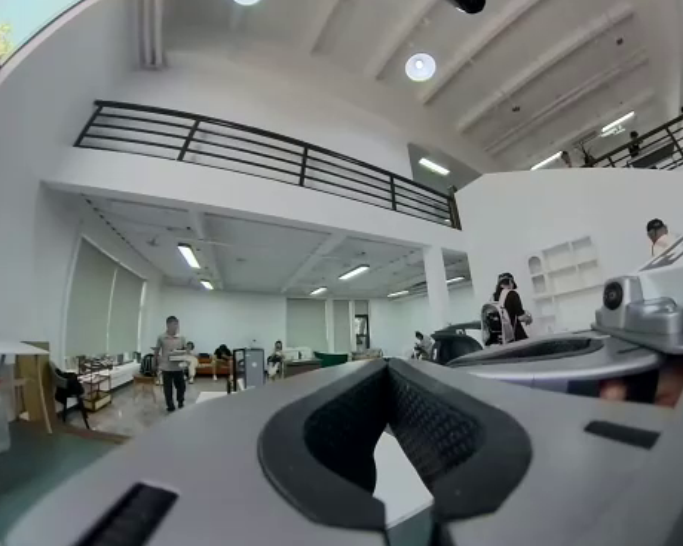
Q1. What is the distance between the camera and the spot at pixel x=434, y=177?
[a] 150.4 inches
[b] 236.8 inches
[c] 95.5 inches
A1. b

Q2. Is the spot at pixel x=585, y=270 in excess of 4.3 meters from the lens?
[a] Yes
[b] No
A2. b

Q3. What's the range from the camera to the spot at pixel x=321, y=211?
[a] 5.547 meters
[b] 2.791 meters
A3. b

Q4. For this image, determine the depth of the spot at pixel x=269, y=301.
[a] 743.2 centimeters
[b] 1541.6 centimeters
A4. a

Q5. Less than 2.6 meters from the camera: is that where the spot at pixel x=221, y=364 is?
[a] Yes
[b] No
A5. b

